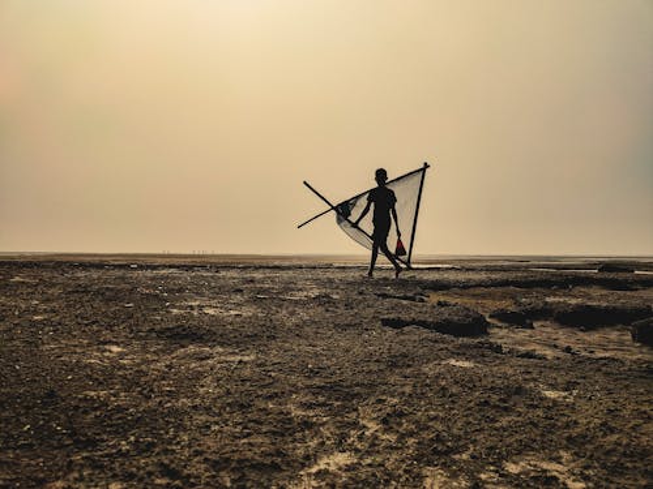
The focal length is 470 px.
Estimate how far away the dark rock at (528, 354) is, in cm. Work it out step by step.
Edge pixels: (515, 353), (545, 356)
Real size ≈ 26.9 cm
Apparent size = √((545 - 515)² + (356 - 353)²) = 30 px
Depth = focal length · real size / apparent size = 470 · 26.9 / 30 = 421.4 cm
